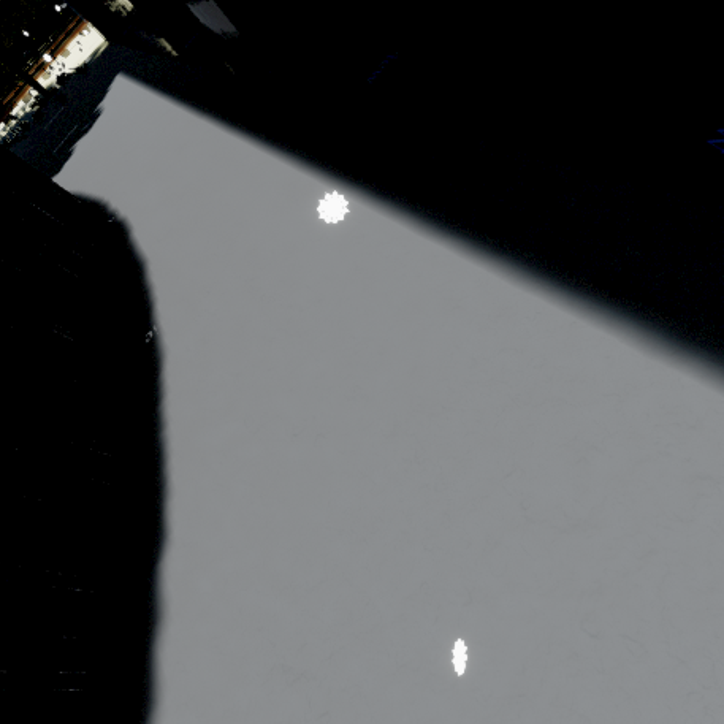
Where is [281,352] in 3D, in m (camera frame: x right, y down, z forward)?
(-0.42, -0.05, 2.77)

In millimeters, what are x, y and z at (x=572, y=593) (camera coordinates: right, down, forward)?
(608, 665, 1394)

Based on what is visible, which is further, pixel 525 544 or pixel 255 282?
pixel 255 282

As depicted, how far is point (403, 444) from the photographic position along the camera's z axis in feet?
6.54

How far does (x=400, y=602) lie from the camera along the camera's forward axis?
169 centimetres

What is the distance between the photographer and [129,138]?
271 inches

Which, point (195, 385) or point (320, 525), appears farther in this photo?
point (195, 385)

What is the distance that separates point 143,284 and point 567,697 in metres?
4.08

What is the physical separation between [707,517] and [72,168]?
9.07 m

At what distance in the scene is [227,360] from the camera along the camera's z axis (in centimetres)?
305

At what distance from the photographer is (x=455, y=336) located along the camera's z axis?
2.10m

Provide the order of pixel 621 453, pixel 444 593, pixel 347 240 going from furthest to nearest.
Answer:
pixel 347 240 → pixel 444 593 → pixel 621 453

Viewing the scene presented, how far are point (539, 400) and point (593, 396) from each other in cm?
18

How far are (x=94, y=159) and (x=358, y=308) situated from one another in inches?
261

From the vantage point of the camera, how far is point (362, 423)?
2181 mm

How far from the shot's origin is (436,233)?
250 centimetres

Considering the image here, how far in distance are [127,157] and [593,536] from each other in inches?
268

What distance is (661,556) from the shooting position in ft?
4.26

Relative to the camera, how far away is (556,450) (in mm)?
1614

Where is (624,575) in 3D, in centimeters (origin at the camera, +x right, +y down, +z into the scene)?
(73, 60, 134)

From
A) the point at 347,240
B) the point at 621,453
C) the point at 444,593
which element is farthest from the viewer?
the point at 347,240

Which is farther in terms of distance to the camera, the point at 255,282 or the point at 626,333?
the point at 255,282

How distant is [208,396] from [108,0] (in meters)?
11.7
